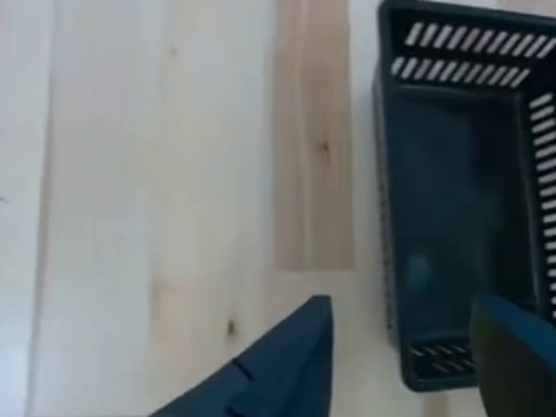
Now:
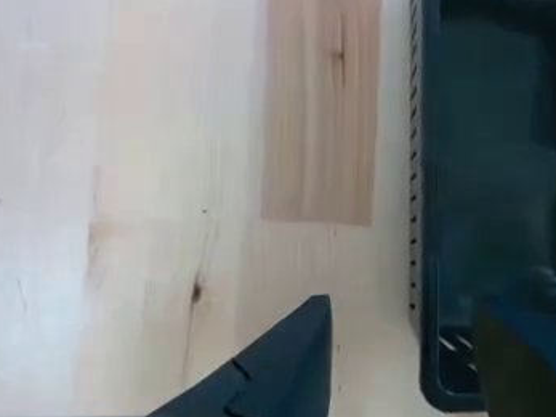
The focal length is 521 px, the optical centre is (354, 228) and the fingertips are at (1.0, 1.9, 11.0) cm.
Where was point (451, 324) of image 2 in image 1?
[417, 338]
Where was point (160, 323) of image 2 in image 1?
[206, 351]
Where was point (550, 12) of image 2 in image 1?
[473, 103]
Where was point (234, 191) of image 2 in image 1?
[255, 251]
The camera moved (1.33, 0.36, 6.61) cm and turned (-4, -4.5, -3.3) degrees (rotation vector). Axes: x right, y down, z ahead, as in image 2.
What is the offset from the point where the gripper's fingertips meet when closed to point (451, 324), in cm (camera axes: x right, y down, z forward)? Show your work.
Same point in image 1: (417, 338)
Lens distortion: small
Without the rotation = (417, 338) rotated by (4, 4.5, 3.3) degrees = (453, 306)
Parallax in y = 306 - 324 = -18 px
Pixels from centre = 306 - 228 = 78 px
Depth = (focal length × move down - pixels from centre × move ahead) / parallax = (521 × 0.36 - 78 × 6.61) / (-18) = (187.56 - 515.58) / (-18) = -328.02 / (-18) = 18.2 cm
Right of the camera = (x - centre x) × depth / focal length = (451 - 354) × 18.2 / 521 = 3.4 cm
Down from the camera = (y - centre y) × depth / focal length = (324 - 228) × 18.2 / 521 = 3.4 cm
From the fingertips = (right, down, depth) - fingertips = (3.4, 3.4, 18.2) - (1.0, 1.9, 11.0) = (2.4, 1.5, 7.2) cm
Between the fingers? no
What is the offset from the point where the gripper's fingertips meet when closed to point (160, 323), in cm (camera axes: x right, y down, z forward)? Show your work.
Same point in image 1: (206, 351)
Lens distortion: small
Without the rotation = (206, 351) rotated by (4, 4.5, 3.3) degrees = (245, 304)
Parallax in x = 245 - 160 = 85 px
Pixels from centre = 245 - 354 = -109 px
Depth = (focal length × move right - pixels from centre × move ahead) / parallax = (521 × 1.33 - (-109) × 6.61) / 85 = (692.93 - (-720.49)) / 85 = 1413.42 / 85 = 16.6 cm
Right of the camera = (x - centre x) × depth / focal length = (160 - 354) × 16.6 / 521 = -6.2 cm
Down from the camera = (y - centre y) × depth / focal length = (323 - 228) × 16.6 / 521 = 3.0 cm
From the fingertips = (right, down, depth) - fingertips = (-6.2, 3.0, 16.6) - (1.0, 1.9, 11.0) = (-7.2, 1.1, 5.6) cm
Between the fingers? no
